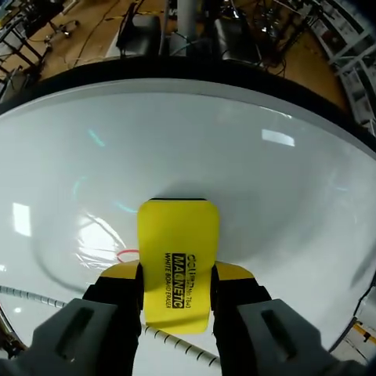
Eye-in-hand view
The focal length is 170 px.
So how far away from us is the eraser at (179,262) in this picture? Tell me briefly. Its depth is about 89mm.
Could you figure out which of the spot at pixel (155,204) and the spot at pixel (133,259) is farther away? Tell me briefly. The spot at pixel (133,259), by depth.
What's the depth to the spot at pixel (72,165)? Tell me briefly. Roughly 118mm.
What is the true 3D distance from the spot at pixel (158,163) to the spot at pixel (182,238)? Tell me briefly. The distance is about 61mm.
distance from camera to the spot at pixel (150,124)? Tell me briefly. It's roughly 122mm from the lens.
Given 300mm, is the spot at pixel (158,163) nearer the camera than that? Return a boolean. True
